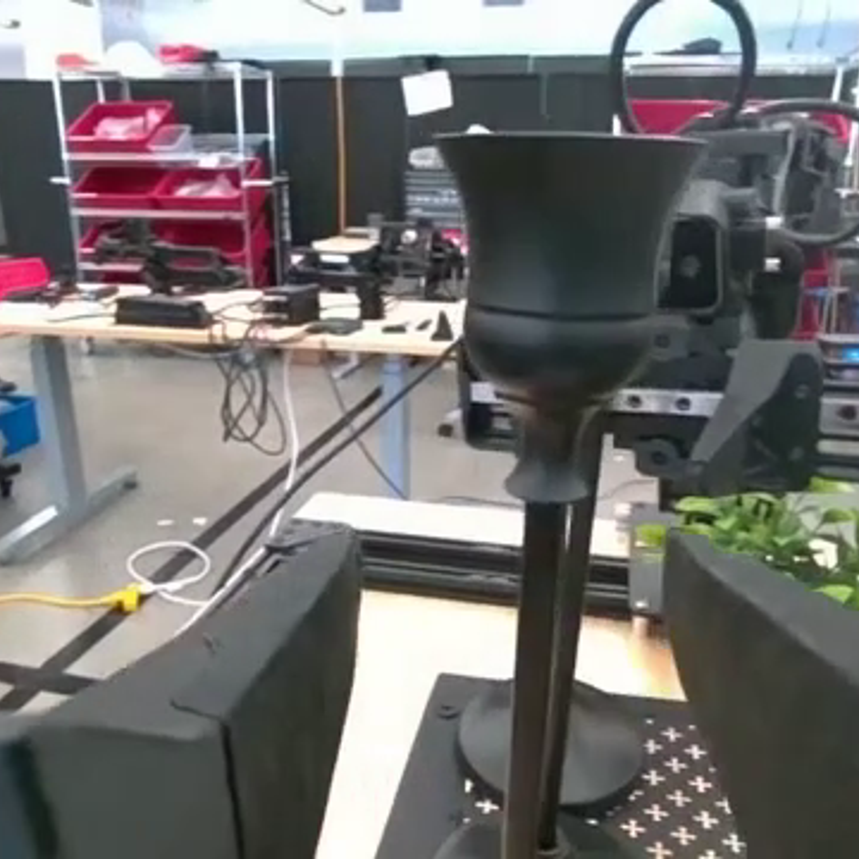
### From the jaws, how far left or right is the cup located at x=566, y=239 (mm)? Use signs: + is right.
12

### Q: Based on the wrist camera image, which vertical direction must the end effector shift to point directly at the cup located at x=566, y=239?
up

